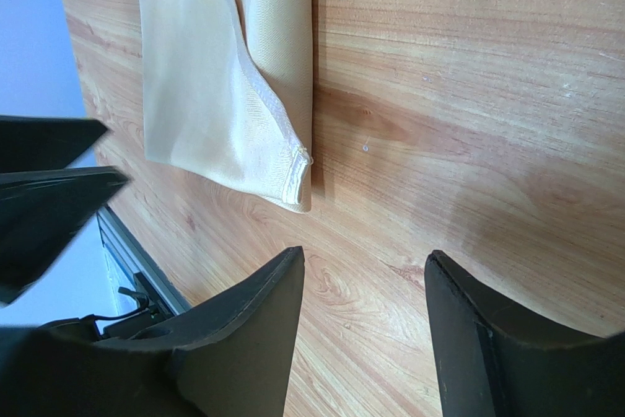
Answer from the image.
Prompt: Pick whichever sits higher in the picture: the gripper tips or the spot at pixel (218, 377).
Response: the gripper tips

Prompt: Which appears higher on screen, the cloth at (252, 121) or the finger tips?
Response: the cloth at (252, 121)

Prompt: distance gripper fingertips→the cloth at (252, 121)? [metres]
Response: 0.103

